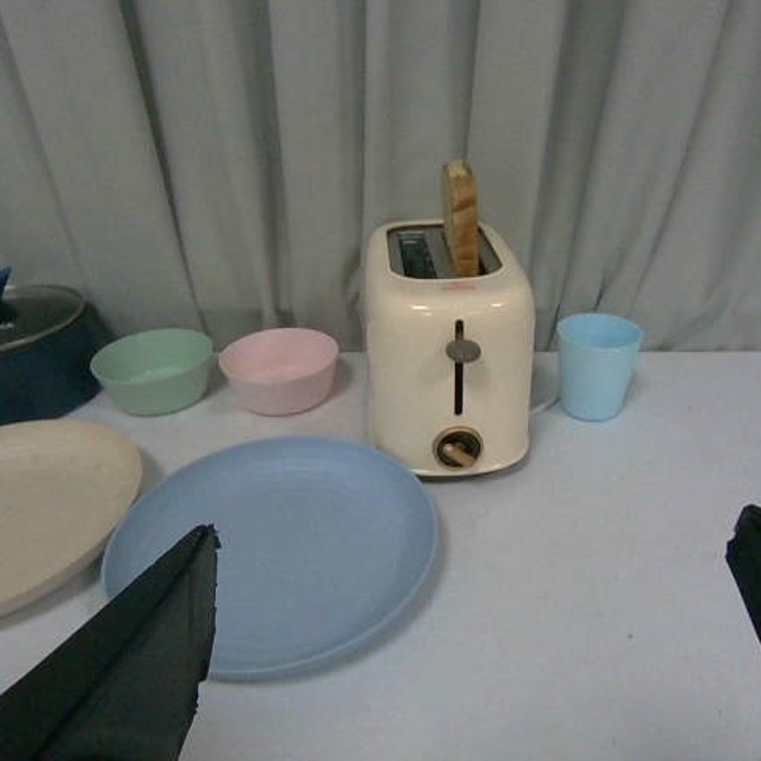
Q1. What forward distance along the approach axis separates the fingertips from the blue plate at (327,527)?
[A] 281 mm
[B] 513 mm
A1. A

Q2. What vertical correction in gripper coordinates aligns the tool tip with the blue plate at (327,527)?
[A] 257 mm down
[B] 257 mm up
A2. A

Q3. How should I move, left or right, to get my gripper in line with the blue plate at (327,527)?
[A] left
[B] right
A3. A

